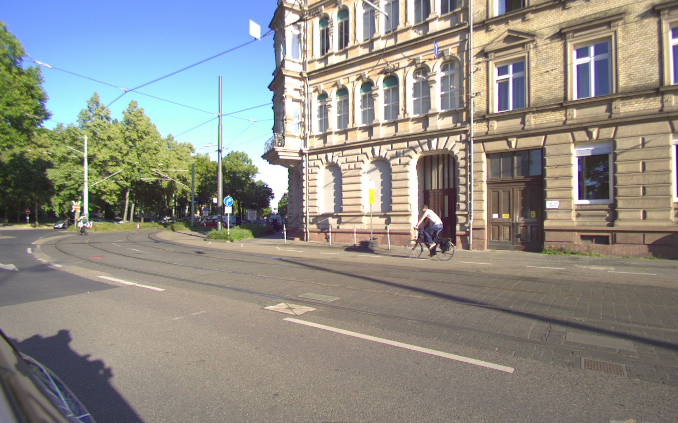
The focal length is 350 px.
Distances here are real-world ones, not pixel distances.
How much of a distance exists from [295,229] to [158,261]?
38.9 feet

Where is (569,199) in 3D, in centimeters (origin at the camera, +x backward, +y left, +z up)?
(-1261, -845, 37)

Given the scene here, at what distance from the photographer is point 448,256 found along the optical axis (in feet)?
38.3

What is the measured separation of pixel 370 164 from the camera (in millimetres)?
17677

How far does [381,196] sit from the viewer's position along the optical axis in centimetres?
1734

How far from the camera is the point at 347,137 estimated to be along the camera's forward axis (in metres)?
18.3

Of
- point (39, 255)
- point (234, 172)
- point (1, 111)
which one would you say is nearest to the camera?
point (39, 255)

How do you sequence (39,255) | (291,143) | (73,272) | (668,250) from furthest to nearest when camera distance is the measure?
(291,143), (39,255), (668,250), (73,272)

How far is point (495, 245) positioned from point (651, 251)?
462 centimetres

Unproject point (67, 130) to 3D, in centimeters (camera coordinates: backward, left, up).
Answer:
(-4283, 3237, 939)

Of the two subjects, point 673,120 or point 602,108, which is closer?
point 673,120

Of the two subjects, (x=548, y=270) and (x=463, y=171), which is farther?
(x=463, y=171)

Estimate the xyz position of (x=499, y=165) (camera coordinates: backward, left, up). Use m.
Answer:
(-16.03, -7.55, 1.98)

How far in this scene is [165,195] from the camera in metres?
71.8

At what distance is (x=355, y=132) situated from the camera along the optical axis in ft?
59.2

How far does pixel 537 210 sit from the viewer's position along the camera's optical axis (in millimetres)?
13500

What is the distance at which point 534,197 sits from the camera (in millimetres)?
13537

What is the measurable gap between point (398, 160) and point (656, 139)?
9019mm

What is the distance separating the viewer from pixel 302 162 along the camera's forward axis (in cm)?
1977

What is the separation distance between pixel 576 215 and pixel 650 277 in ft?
18.1

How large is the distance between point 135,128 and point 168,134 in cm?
2417

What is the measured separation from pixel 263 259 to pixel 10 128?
141 feet

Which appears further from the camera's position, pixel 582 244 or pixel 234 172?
pixel 234 172
